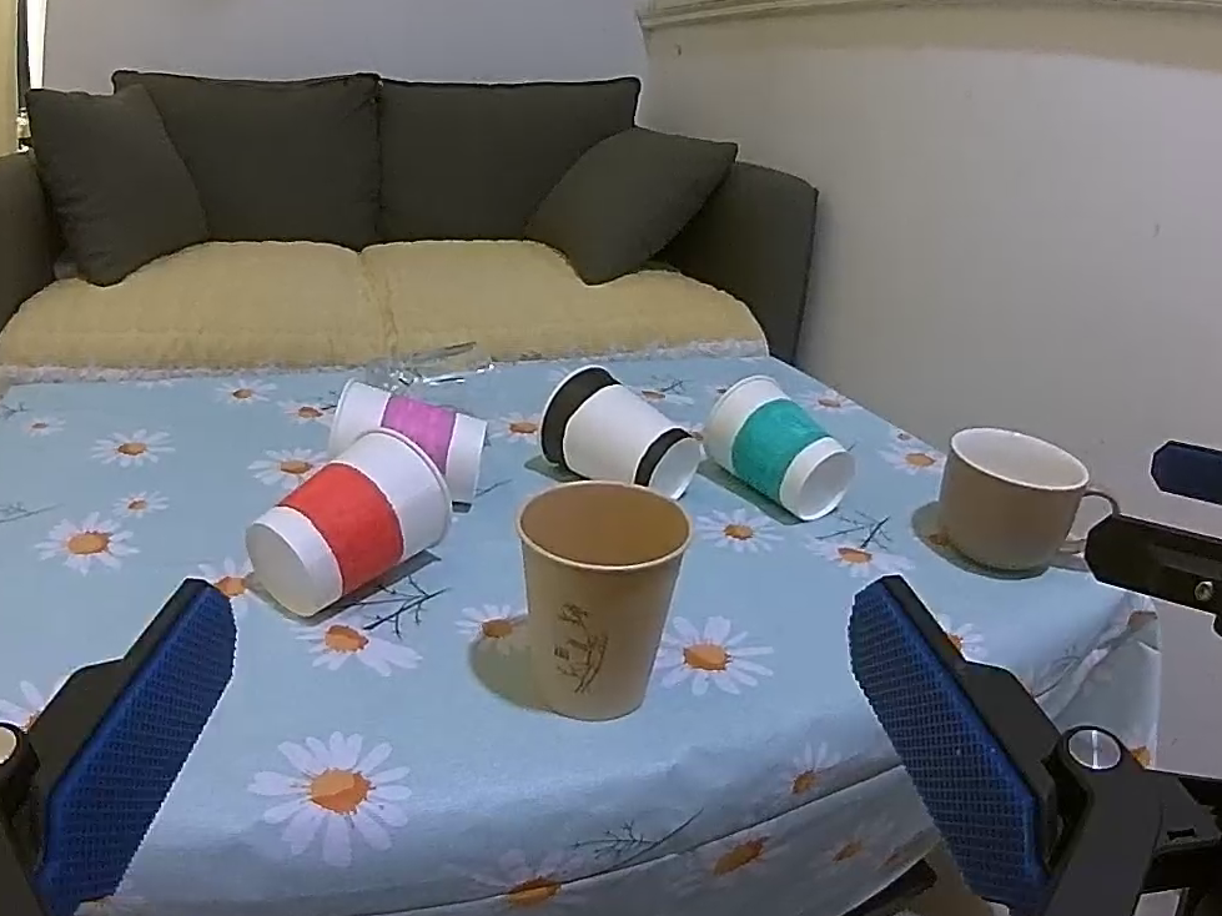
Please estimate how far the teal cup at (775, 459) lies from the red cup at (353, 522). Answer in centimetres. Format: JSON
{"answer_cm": 27.6}
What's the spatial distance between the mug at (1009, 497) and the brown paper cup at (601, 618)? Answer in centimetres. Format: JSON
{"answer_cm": 28.6}
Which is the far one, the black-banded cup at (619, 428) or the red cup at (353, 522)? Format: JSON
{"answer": "black-banded cup"}
